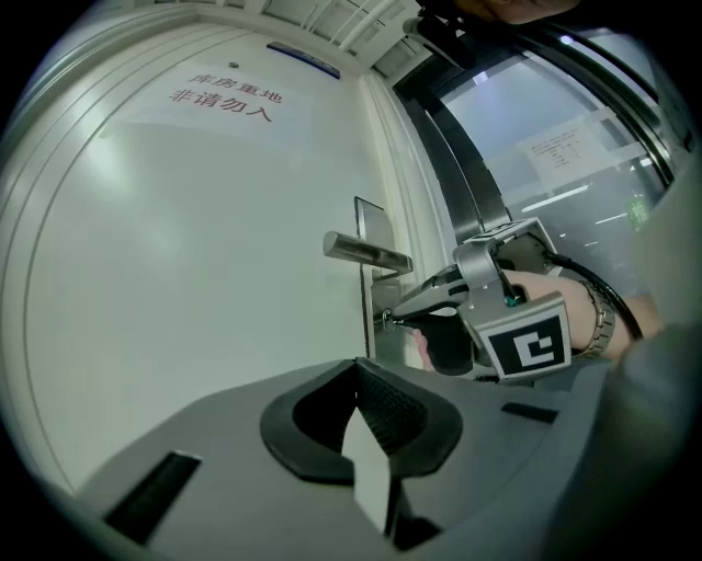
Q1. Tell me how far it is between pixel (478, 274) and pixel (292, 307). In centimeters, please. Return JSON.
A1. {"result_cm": 17.4}

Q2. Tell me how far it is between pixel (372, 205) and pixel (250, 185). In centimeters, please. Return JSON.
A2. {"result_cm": 19.7}

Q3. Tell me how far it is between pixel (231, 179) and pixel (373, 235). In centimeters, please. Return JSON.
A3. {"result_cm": 21.0}

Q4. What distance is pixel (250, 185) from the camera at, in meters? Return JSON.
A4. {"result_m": 0.161}

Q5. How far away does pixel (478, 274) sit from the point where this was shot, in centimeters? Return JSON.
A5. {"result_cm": 11.0}

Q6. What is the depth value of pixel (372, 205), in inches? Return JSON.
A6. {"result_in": 11.1}

